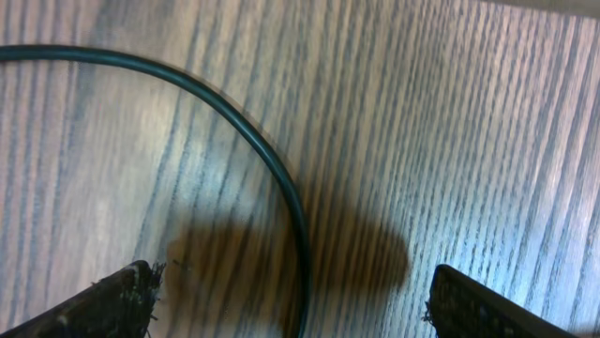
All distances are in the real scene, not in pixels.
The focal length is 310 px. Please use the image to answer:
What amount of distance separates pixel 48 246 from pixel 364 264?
11.4cm

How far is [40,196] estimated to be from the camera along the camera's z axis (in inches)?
4.27

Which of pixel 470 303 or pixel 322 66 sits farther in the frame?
pixel 322 66

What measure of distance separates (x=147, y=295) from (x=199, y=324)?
0.03 meters

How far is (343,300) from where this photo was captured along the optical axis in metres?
0.11

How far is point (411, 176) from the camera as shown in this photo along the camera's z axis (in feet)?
0.35

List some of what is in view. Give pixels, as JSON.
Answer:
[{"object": "cable stretch", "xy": [280, 178]}]

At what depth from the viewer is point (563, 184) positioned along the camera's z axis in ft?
0.35

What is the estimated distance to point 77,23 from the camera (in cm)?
10.6

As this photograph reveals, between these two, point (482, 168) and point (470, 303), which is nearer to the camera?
point (470, 303)

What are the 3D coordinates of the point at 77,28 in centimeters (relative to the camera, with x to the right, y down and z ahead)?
(-7.8, -4.9, 10.6)

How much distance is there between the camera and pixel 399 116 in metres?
0.11

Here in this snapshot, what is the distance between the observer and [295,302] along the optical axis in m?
0.11

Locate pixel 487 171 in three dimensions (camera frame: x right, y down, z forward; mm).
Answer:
(67, 1, 107)

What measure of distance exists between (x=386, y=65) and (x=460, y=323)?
82 mm

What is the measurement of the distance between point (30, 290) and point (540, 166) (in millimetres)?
189

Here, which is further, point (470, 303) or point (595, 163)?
point (595, 163)

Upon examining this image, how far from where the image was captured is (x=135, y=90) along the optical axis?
107 mm
